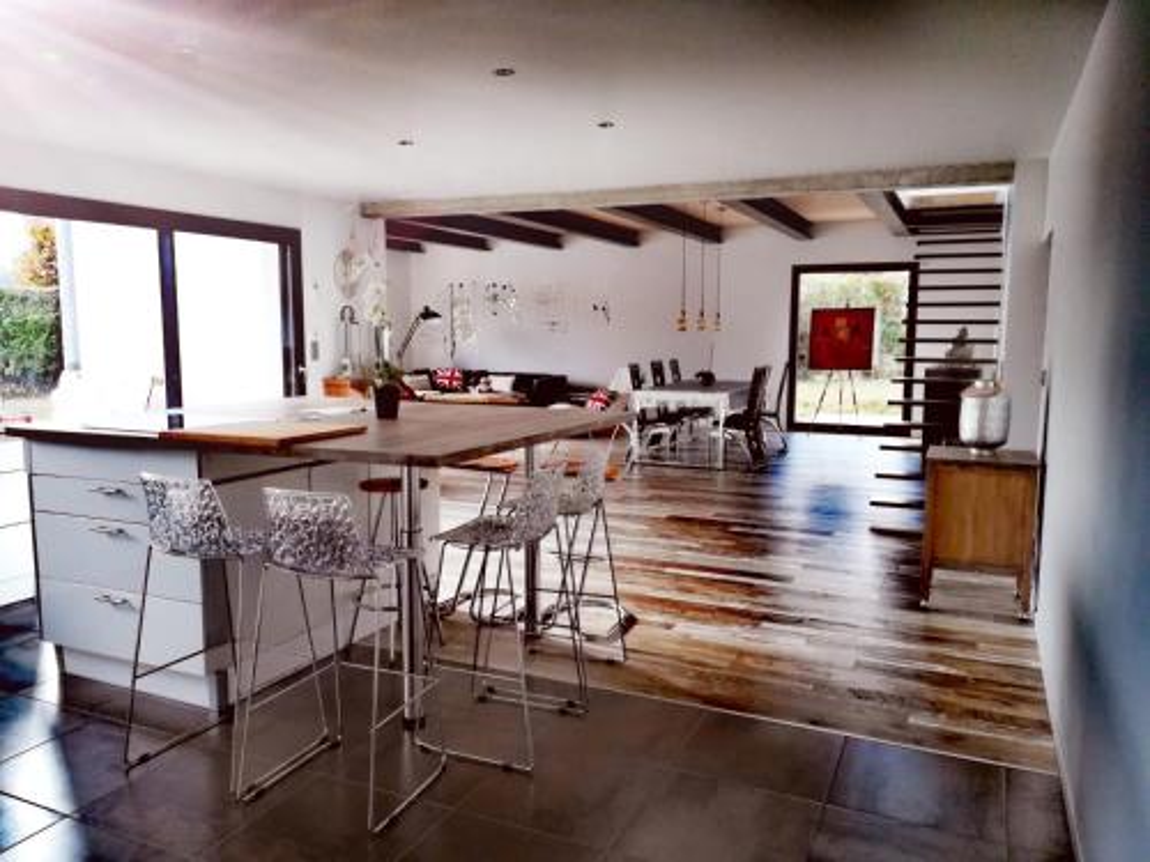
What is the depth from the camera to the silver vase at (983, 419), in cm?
445.7
